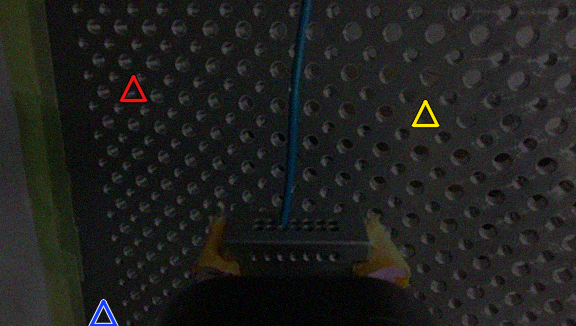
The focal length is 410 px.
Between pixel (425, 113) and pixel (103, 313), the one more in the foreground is pixel (425, 113).
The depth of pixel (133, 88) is 26.1cm.
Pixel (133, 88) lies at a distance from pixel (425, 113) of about 17.8cm.
